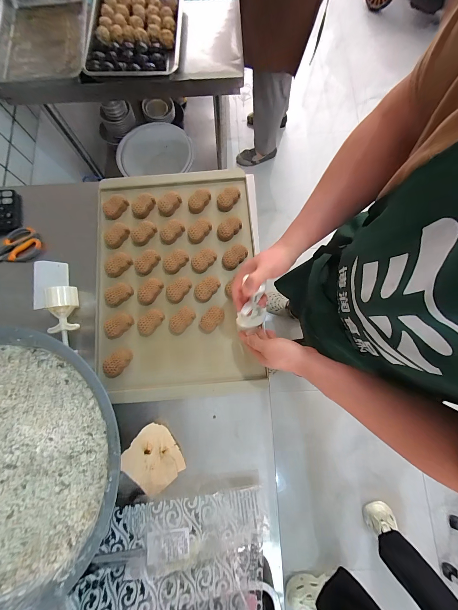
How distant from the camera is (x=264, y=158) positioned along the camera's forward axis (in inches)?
62.47

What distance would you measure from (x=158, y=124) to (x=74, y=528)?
5.232 feet

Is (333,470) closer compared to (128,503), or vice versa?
(128,503)

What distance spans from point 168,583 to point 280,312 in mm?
1112

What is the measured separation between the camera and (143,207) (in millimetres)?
656

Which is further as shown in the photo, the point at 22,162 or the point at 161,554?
the point at 22,162

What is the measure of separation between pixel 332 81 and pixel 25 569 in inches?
104.99

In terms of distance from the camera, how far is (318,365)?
407 mm

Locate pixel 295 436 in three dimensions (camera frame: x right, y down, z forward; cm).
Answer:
(43.6, 86.4, 163.8)

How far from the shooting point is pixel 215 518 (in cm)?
49.4

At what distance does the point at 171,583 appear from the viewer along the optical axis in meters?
0.47

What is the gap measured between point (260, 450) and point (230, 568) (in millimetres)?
202

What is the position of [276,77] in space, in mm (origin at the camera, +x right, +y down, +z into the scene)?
(209, -995, 1096)

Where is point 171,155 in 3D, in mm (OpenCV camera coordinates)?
(-313, -814, 1361)

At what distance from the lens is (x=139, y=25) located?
75.6 centimetres

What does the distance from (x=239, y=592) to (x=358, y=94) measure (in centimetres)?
262.3

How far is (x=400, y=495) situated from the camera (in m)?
1.50

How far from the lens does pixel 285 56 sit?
1014 mm

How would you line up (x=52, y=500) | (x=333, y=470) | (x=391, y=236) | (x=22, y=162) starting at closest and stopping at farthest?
(x=391, y=236) → (x=52, y=500) → (x=22, y=162) → (x=333, y=470)

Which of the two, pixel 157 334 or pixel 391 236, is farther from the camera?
pixel 157 334

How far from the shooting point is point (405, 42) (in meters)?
1.59

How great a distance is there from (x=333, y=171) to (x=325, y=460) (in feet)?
5.72

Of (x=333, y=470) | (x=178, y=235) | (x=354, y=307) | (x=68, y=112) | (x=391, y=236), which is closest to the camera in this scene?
(x=391, y=236)
